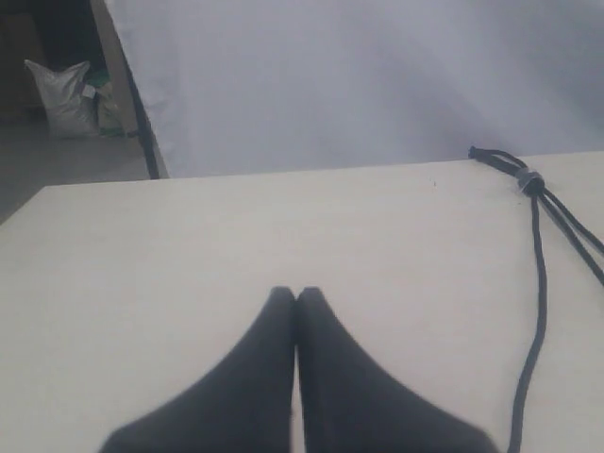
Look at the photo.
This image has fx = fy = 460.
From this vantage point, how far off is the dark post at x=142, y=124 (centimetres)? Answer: The depth is 82.5 cm.
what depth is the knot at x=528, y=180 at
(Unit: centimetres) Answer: About 54.5 cm from the camera.
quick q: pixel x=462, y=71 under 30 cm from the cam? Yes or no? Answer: no
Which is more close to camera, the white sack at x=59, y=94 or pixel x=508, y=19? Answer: Pixel x=508, y=19, I think.
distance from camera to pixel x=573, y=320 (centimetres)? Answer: It's about 39.0 cm away.
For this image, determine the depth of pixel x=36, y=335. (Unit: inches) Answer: I'd say 15.9 in.
